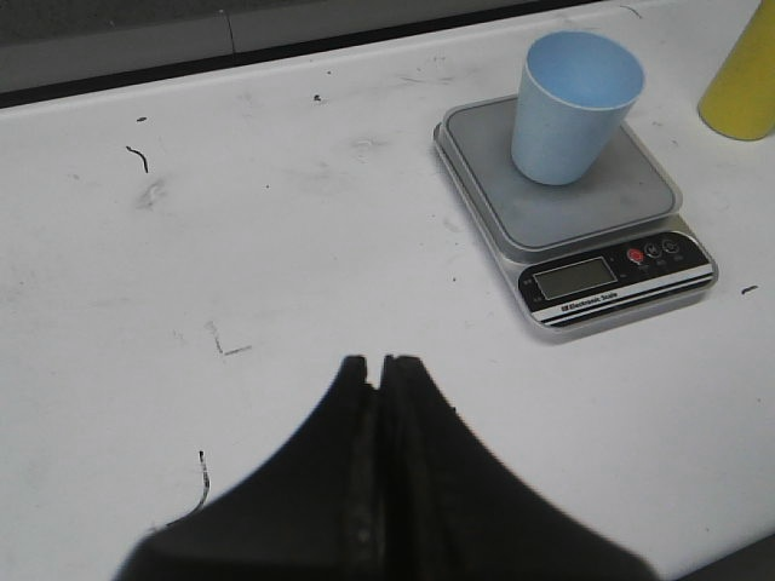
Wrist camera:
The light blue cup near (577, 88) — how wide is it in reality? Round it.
about 7 cm
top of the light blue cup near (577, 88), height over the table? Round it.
about 12 cm
